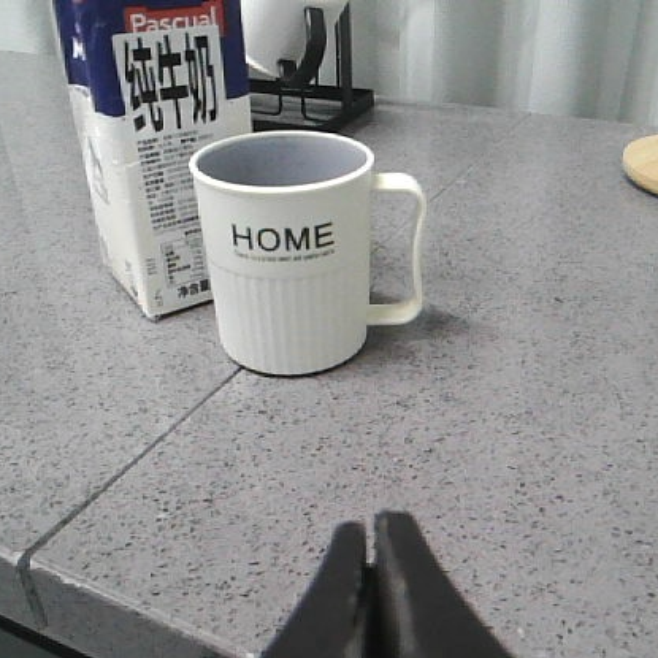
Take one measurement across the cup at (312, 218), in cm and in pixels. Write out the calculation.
Actual size ≈ 11.5 cm
Edges: (298, 130), (337, 365)
Size in pixels = √((337 − 298)² + (365 − 130)²) = 238 px
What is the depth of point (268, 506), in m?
0.306
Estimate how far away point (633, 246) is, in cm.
49.9
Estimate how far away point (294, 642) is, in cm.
8.1
